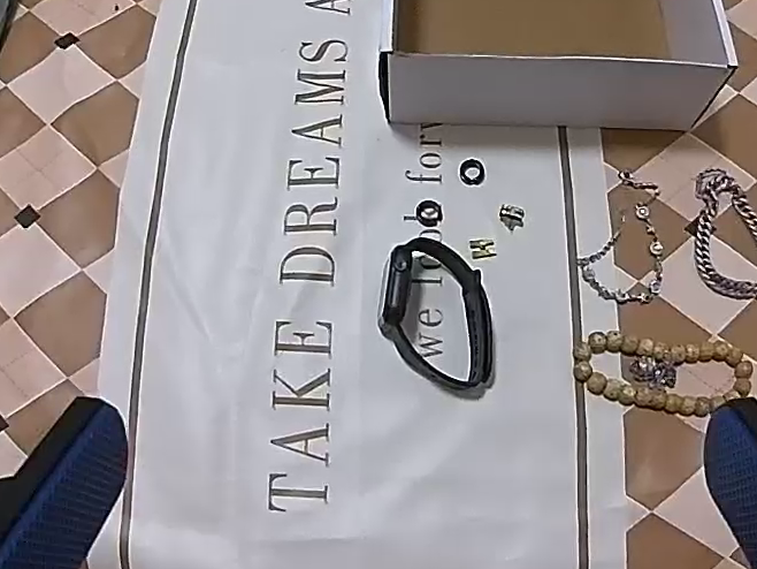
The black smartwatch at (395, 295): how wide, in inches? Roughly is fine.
Probably around 2 inches.
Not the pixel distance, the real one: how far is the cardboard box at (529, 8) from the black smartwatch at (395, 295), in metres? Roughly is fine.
roughly 0.20 metres
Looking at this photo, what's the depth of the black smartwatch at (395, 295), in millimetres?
327 millimetres from the camera.
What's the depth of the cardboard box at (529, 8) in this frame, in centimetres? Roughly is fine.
Somewhere near 42 centimetres.
